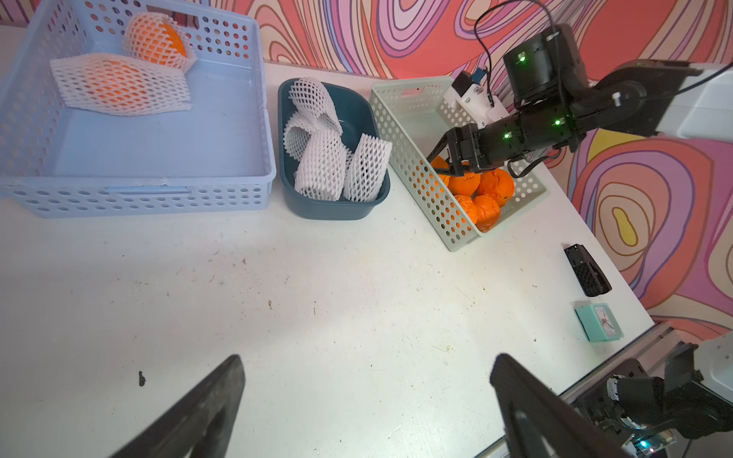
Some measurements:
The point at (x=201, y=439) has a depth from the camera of 7.6 cm.
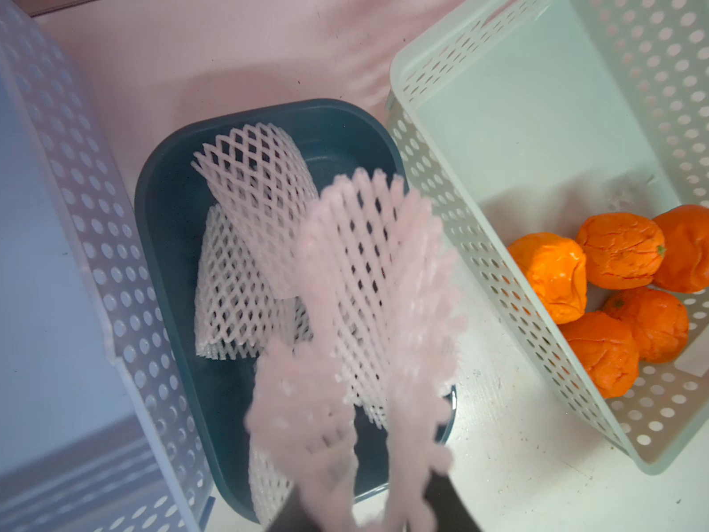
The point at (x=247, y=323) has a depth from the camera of 18.4 cm.
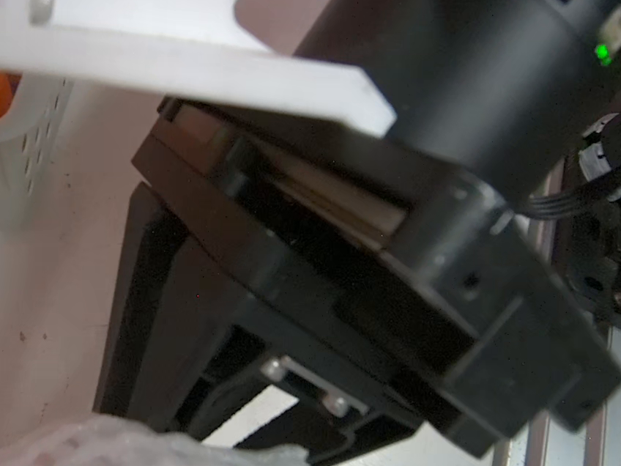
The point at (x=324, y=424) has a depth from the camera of 11.8 cm.
